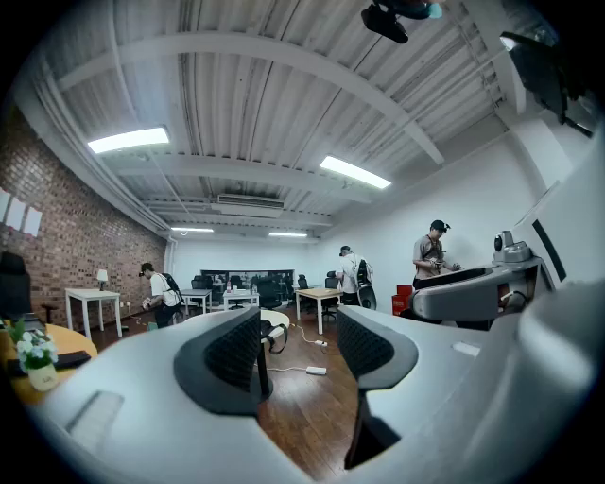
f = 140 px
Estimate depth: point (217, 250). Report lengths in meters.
approximately 4.706 m
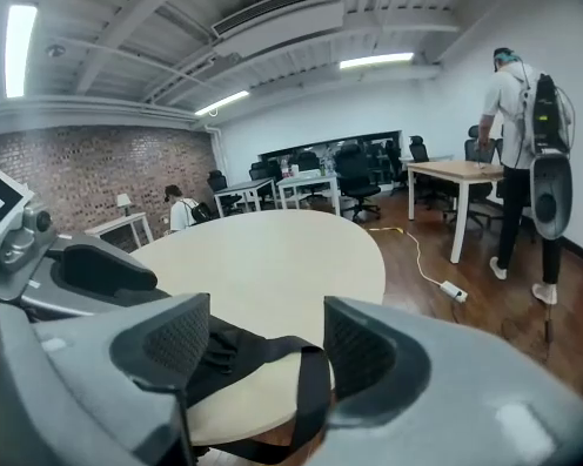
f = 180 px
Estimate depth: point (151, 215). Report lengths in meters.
approximately 2.682 m
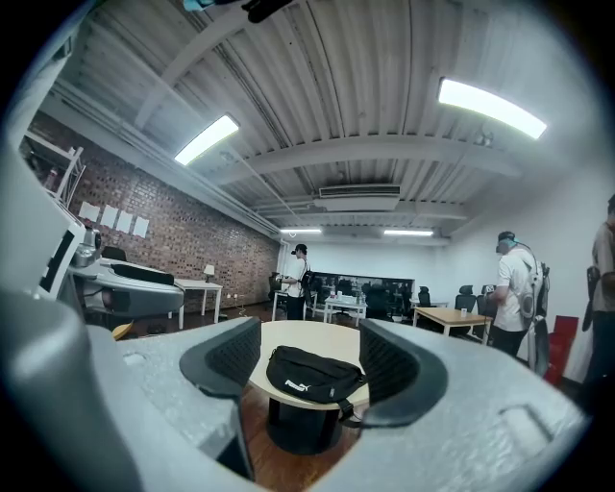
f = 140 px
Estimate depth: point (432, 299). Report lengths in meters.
approximately 3.580 m
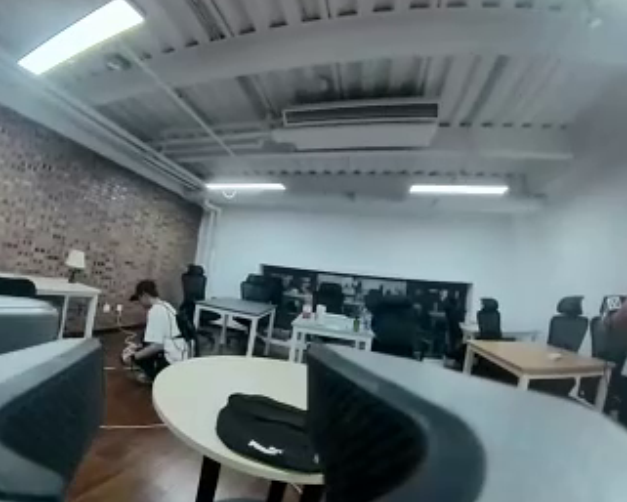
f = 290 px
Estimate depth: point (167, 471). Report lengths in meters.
approximately 1.368 m
